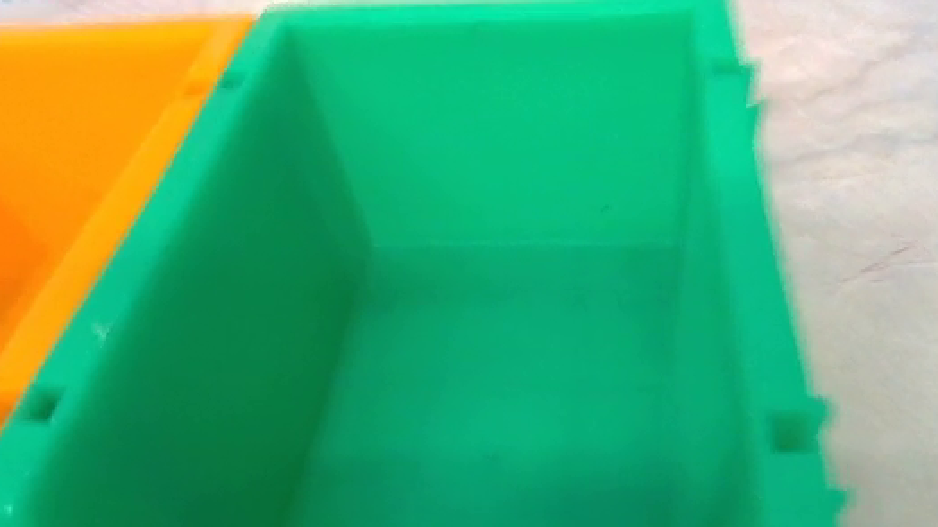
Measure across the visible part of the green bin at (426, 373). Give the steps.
True span ≈ 11.9 cm
Edge pixels: (34, 385), (806, 385)
Span in pixels = 806 − 34 = 772 px
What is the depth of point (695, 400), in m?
0.154
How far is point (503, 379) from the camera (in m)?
0.198
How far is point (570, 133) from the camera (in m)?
0.191
